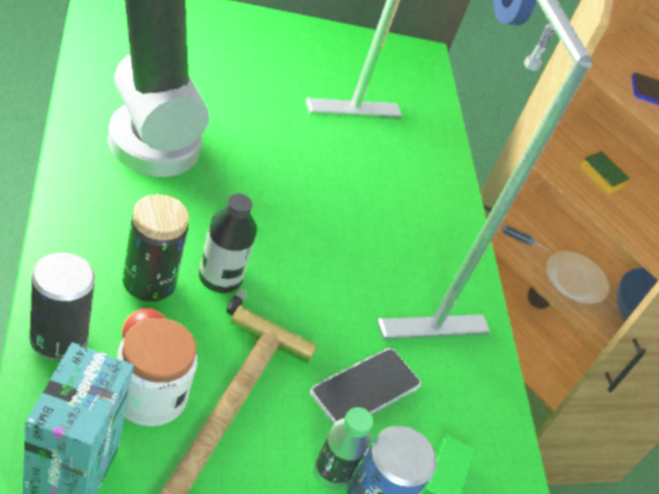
1. distance from camera to the hammer at column 218, row 422?
approx. 107.5 centimeters
2. Tell me which of the box at column 74, row 433 and the point at column 277, row 234 is more distant from the lens.
the point at column 277, row 234
3. How much deeper does the bottle at column 228, row 245 sit in the image than the jar at column 158, row 370?
approx. 15.6 centimeters
4. What distance separates the point at column 299, row 350 from the camera?
approx. 117.6 centimeters
5. Need depth of the point at column 509, row 126 from the camera.
approx. 280.5 centimeters
6. Distance from camera to the point at column 180, row 123: does it exceed 65 centimeters? Yes or no?
yes
7. Who is nearer to the camera, the point at column 175, row 231 or the point at column 377, row 37?
the point at column 175, row 231
8. Estimate the distance from the camera to the point at column 53, row 462.
approx. 90.0 centimeters
